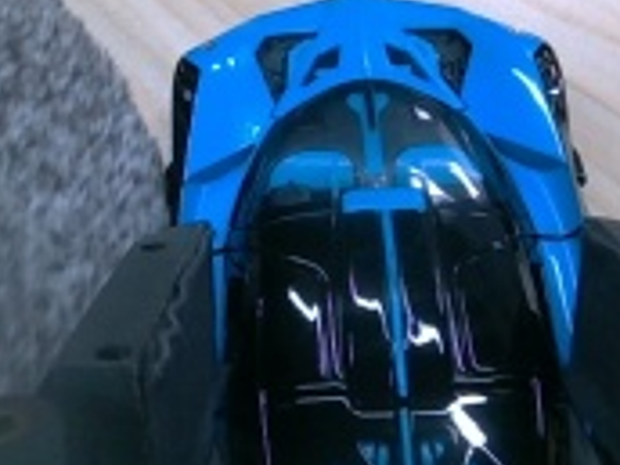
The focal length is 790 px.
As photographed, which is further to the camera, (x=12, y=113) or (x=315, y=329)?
(x=12, y=113)

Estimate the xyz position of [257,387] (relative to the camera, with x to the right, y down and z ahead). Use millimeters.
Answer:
(-6, 17, 86)

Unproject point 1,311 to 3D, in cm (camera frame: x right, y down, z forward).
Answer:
(-4.1, 1.1, 10.5)

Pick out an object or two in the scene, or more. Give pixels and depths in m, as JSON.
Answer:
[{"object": "blue toy car", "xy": [383, 347], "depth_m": 0.084}]

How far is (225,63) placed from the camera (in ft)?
0.41

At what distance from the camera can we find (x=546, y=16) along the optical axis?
169 mm

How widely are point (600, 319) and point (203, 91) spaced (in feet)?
0.22

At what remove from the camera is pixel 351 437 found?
3.18 inches

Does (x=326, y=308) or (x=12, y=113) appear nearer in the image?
(x=326, y=308)

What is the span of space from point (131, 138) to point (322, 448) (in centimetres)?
6.0

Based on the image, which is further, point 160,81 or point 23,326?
point 160,81

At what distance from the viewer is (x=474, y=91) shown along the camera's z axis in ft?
0.39

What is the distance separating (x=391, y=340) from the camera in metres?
0.08

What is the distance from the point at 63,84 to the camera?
12.2cm

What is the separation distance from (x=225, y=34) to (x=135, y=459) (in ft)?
0.28

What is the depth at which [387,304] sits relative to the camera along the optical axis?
0.281 feet

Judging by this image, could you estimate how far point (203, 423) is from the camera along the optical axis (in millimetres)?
86
